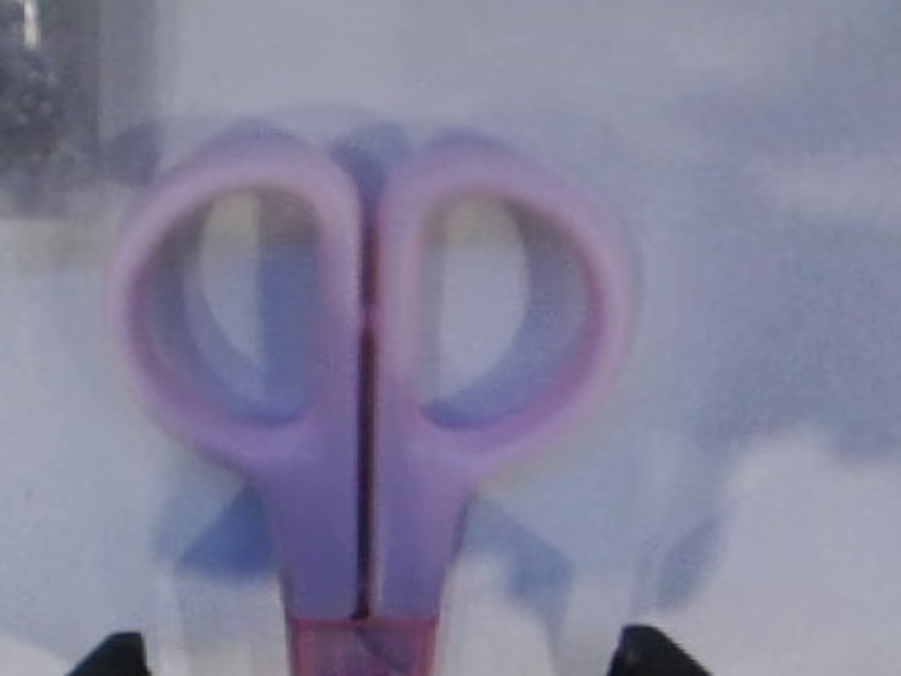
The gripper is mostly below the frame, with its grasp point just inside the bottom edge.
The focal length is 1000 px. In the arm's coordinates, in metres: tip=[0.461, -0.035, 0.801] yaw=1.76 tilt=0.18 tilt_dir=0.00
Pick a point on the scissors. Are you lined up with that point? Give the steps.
Scissors: pixel (370, 525)
Going straight down, the gripper lands at: (374, 648)
Offset right in the image ≈ -0.001 m
Offset up in the image ≈ 0.016 m
Image right, in the arm's axes = (cos(yaw), sin(yaw)) = (cos(1.76), sin(1.76)) = (-0.188, 0.982)
Image up, in the arm's axes = (-sin(yaw), cos(yaw)) = (-0.982, -0.188)
Move = offset right × image right + offset up × image up = -0.001 × (-0.188, 0.982) + 0.016 × (-0.982, -0.188) = (-0.016, -0.004) m
Goal = tip + move = (0.461, -0.035) + (-0.016, -0.004) = (0.445, -0.039) m
Distance to move = √((-0.016)² + (-0.004)²) = 0.016 m
Lined up (within 0.02 m)? 0.016 < 0.02, so yes
